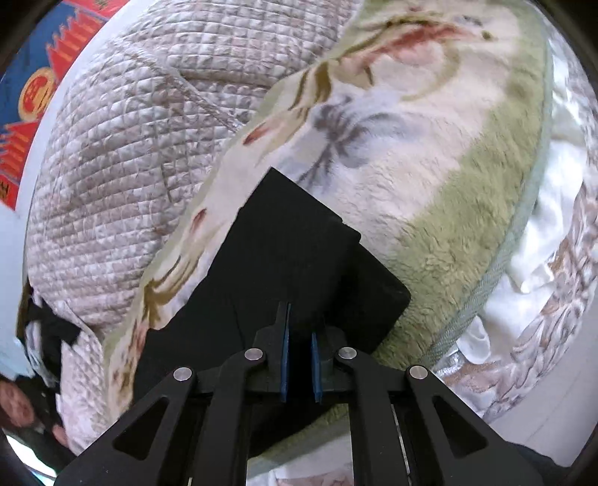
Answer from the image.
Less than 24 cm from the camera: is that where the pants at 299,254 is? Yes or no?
yes
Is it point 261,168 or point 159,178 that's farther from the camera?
point 159,178
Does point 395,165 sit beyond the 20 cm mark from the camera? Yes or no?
no
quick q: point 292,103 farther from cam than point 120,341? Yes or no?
no
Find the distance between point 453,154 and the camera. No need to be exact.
about 12 cm
